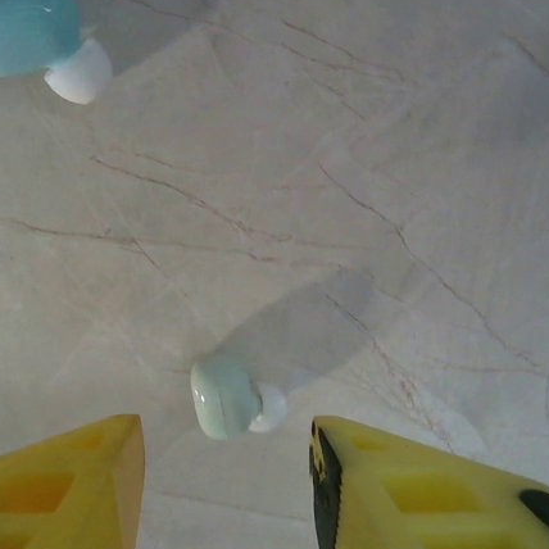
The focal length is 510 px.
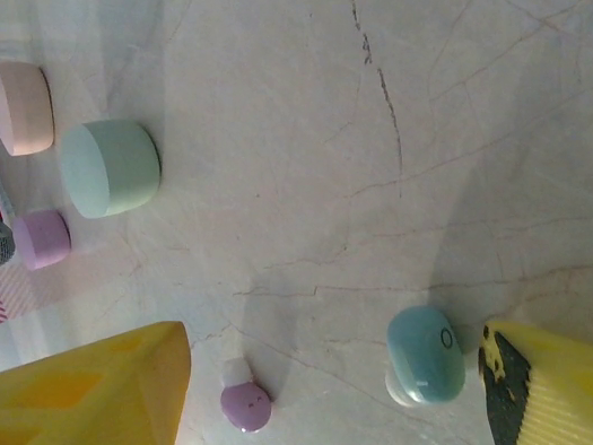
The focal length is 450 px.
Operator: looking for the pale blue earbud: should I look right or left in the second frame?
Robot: right
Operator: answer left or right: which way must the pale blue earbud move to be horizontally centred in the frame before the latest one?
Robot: right
